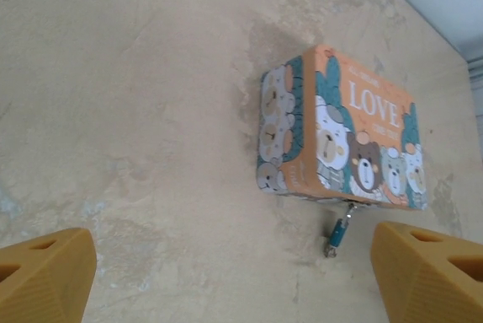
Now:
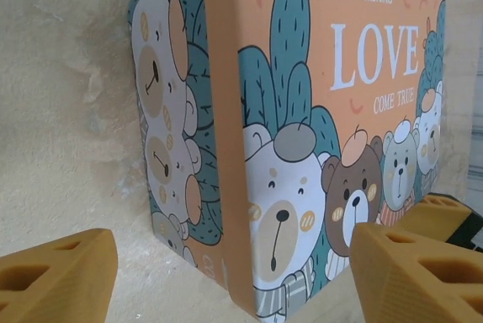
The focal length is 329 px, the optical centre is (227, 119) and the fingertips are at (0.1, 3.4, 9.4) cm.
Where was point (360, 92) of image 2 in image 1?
[364, 115]
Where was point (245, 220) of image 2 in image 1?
[314, 129]
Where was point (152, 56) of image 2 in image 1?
[273, 89]
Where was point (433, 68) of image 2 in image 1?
[411, 133]
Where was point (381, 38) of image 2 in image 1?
[374, 99]
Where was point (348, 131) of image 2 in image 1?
[359, 127]
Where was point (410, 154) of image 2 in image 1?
[400, 169]
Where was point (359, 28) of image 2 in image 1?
[362, 88]
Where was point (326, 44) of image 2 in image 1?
[347, 86]
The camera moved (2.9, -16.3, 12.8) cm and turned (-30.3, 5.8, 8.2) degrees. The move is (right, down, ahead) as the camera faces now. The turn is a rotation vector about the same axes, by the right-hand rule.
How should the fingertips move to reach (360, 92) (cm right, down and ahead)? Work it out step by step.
Same point in image 1: (364, 115)
Lens distortion: small
Without the rotation = (364, 115) rotated by (30.3, -5.8, -8.2) degrees = (330, -96)
Parallax in y = -96 - 92 = -188 px
Pixels from centre = -96 - 119 = -215 px
Depth = (focal length × move down - pixels from centre × move ahead) / parallax = (329 × (-16.3) - (-215) × 12.8) / (-188) = (-5362.7 - (-2752)) / (-188) = -2610.7 / (-188) = 13.9 cm
Right of the camera = (x - centre x) × depth / focal length = (360 - 227) × 13.9 / 329 = 5.6 cm
Down from the camera = (y - centre y) × depth / focal length = (92 - 119) × 13.9 / 329 = -1.1 cm
Offset = (right, down, depth) - fingertips = (5.6, -1.1, 13.9) - (0.1, 3.4, 9.4) = (5.5, -4.5, 4.5) cm
Between the fingers? no
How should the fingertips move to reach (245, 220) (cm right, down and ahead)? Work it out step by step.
Same point in image 1: (314, 129)
Lens distortion: small
Without the rotation = (314, 129) rotated by (30.3, -5.8, -8.2) degrees = (275, -70)
Parallax in y = -70 - 220 = -290 px
Pixels from centre = -70 - 119 = -189 px
Depth = (focal length × move down - pixels from centre × move ahead) / parallax = (329 × (-16.3) - (-189) × 12.8) / (-290) = (-5362.7 - (-2419.2)) / (-290) = -2943.5 / (-290) = 10.2 cm
Right of the camera = (x - centre x) × depth / focal length = (245 - 227) × 10.2 / 329 = 0.6 cm
Down from the camera = (y - centre y) × depth / focal length = (220 - 119) × 10.2 / 329 = 3.1 cm
Offset = (right, down, depth) - fingertips = (0.6, 3.1, 10.2) - (0.1, 3.4, 9.4) = (0.5, -0.3, 0.8) cm
Between the fingers? maybe
